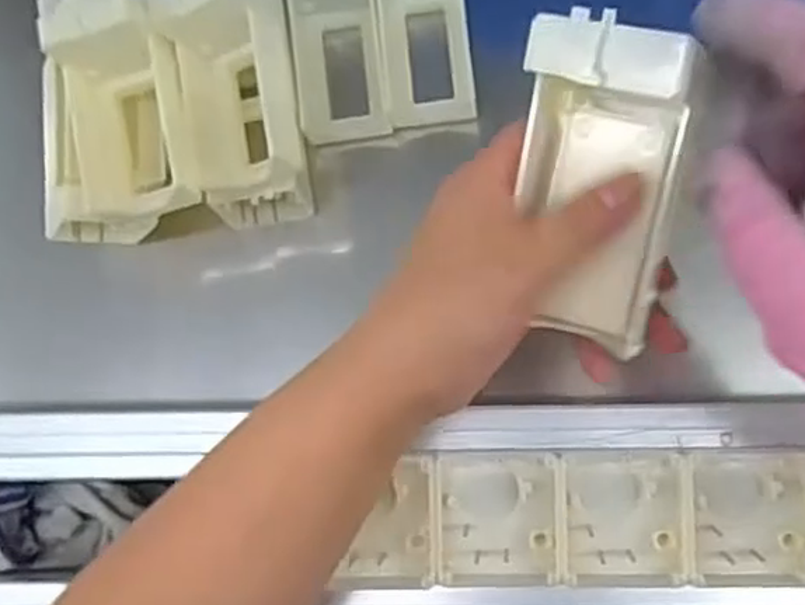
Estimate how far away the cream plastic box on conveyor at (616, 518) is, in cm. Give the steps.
Edge pixels: (624, 452), (624, 584)
Physical size ≈ 5.3 cm
Size in pixels = 584 - 452 = 132 px
Focal length ≈ 900 px
Distance from the camera = focal length × physical size / size in pixels = 900 × 5.3 / 132 = 36.1 cm
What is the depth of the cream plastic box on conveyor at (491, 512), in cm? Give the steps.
Edge pixels: (496, 454), (496, 585)
Physical size ≈ 5.4 cm
Size in pixels = 585 - 454 = 131 px
Distance from the camera = focal length × physical size / size in pixels = 900 × 5.4 / 131 = 37.1 cm
